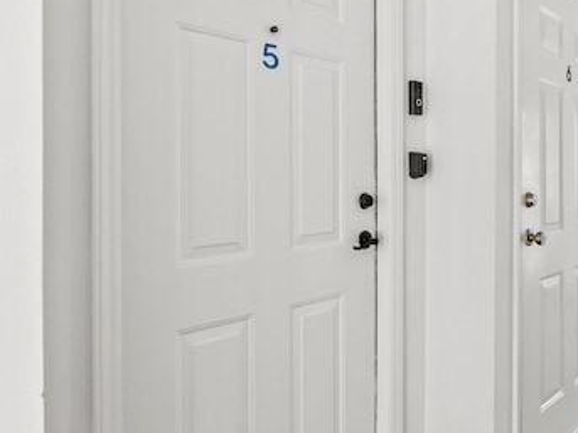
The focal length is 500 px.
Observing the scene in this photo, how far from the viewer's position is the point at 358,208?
5.52 ft

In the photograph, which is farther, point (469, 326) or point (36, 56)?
point (469, 326)

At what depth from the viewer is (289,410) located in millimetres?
1582

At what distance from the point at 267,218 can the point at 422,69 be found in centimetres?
83

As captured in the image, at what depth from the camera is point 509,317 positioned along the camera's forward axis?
5.59ft

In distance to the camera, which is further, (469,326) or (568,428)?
(568,428)

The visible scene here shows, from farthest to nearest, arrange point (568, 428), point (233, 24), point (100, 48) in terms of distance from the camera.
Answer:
point (568, 428) → point (233, 24) → point (100, 48)

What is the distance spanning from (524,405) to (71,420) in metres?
1.49

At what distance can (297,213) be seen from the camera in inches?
60.9

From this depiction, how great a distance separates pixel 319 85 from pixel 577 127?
1287mm

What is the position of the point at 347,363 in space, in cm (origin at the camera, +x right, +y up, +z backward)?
(21, -49, -171)

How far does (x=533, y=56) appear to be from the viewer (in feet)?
5.72

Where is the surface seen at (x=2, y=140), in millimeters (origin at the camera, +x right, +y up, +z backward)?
(-408, 115, -807)

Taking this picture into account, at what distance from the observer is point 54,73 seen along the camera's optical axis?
1.11 meters

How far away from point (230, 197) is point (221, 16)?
491 mm

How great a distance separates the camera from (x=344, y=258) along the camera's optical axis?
1666 mm

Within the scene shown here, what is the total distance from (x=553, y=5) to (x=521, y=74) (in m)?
0.46

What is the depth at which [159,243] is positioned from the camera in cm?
131

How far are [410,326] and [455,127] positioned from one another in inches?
29.5

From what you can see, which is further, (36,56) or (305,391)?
(305,391)

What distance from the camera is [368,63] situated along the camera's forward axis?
5.47 feet

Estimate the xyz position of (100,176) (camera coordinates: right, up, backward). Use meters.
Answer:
(-0.39, 0.09, -1.16)

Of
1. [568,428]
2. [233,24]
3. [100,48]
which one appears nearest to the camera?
[100,48]
